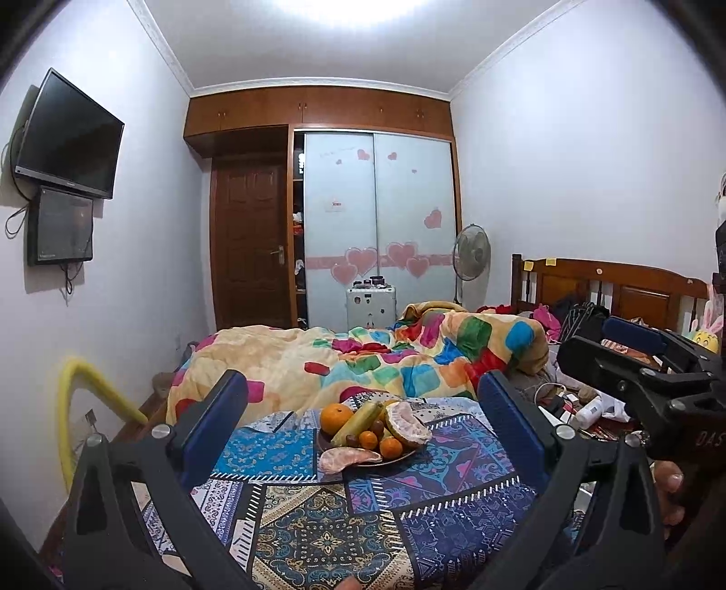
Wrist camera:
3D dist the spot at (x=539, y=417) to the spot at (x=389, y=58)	2.58 meters
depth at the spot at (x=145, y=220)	1.42 meters
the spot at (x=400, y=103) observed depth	2.20 meters
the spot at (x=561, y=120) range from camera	1.10 meters
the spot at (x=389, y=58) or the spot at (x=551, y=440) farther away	The spot at (x=389, y=58)
